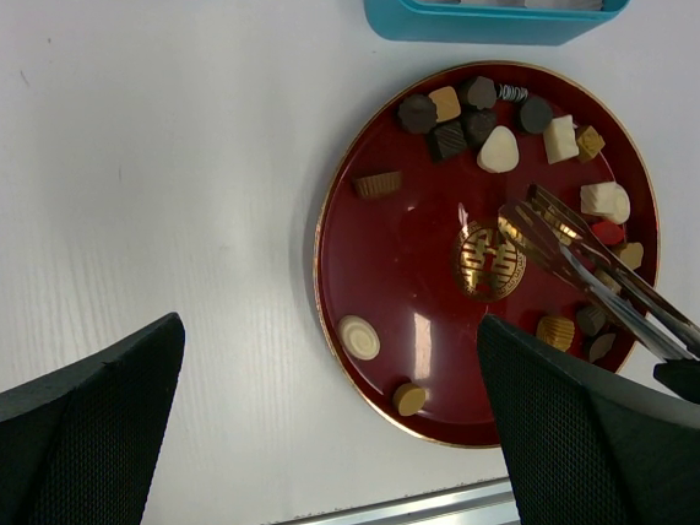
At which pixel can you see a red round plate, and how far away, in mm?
(426, 266), 380 mm

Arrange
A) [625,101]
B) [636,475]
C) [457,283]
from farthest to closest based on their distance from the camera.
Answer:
[625,101] → [457,283] → [636,475]

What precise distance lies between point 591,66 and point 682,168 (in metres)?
0.133

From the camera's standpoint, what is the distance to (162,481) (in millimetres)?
344

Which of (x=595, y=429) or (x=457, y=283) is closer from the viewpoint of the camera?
(x=595, y=429)

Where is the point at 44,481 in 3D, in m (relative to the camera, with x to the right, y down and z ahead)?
(-0.051, 0.036, 0.078)

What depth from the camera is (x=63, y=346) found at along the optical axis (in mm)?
319

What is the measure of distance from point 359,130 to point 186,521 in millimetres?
319

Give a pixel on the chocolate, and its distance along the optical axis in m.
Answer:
[498, 149], 0.371 m

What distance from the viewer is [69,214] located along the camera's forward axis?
31.4 cm

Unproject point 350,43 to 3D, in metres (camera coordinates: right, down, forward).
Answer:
(0.000, -0.160, 0.354)

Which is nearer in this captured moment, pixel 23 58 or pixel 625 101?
pixel 23 58

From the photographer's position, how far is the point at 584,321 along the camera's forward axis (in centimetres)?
41.5

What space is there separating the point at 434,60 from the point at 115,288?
28.8cm

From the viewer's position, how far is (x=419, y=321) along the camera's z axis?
1.257ft

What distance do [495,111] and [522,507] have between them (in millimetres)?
325

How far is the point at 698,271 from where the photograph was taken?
45.9 centimetres

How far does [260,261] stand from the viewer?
0.350 m

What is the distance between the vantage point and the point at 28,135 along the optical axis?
0.304 metres
